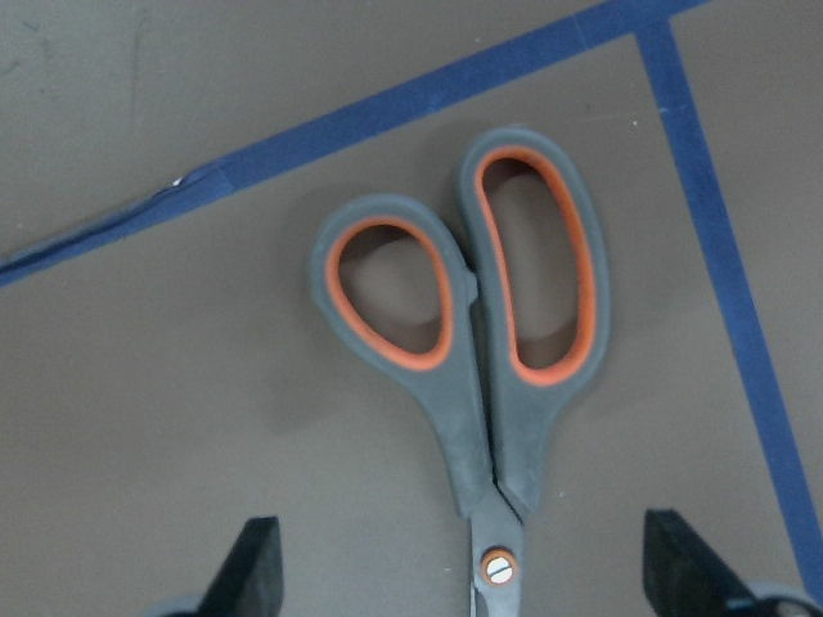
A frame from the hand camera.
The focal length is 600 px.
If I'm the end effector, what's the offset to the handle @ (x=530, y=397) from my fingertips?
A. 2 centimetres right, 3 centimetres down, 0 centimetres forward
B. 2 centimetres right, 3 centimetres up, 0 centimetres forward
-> B. 2 centimetres right, 3 centimetres up, 0 centimetres forward
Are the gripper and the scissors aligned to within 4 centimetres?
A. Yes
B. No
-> A. Yes
